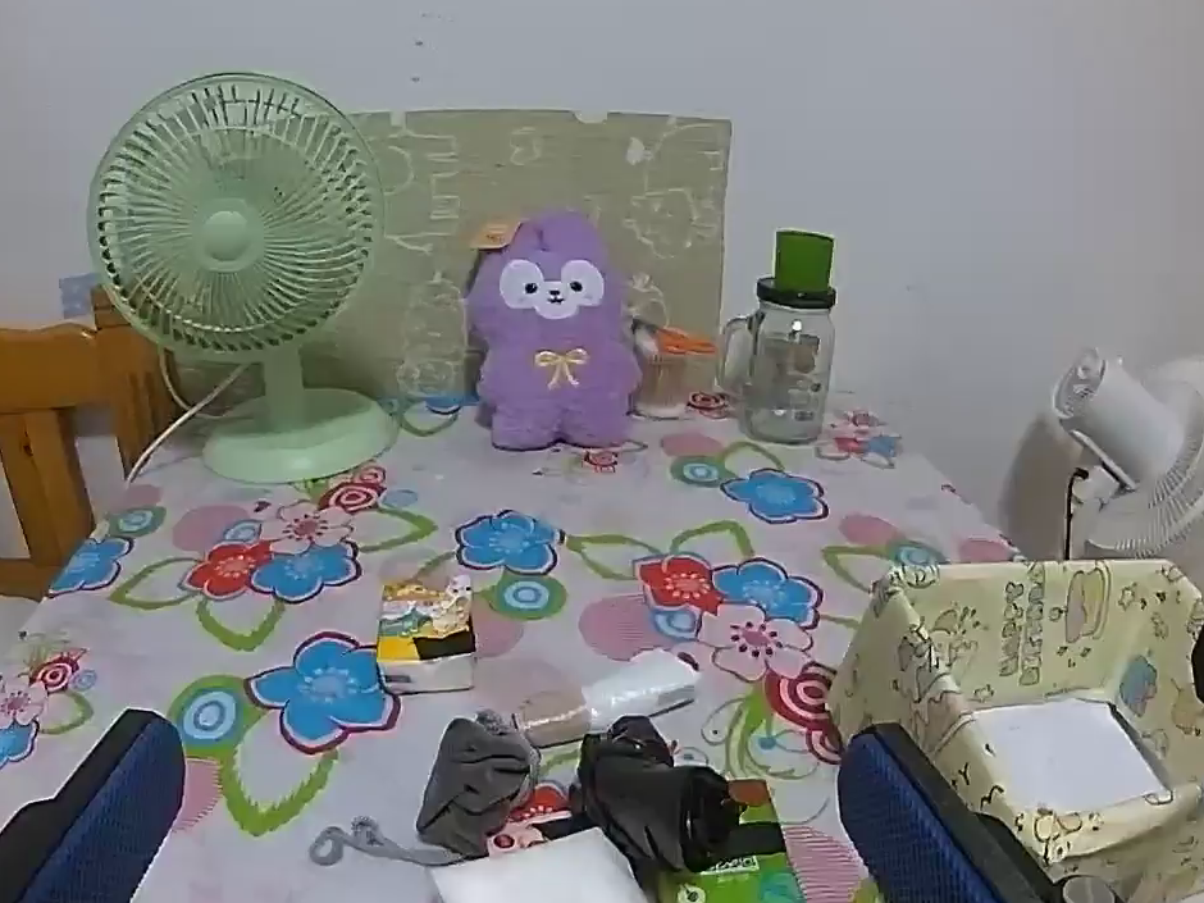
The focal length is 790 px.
From the image, the width of the purple plush toy at pixel column 560, row 374 is estimated at 13 cm.
The purple plush toy at pixel column 560, row 374 lies at roughly 65 cm from the camera.
The distance from the camera to the white fan at pixel column 1179, row 443 comes out to 64 cm.
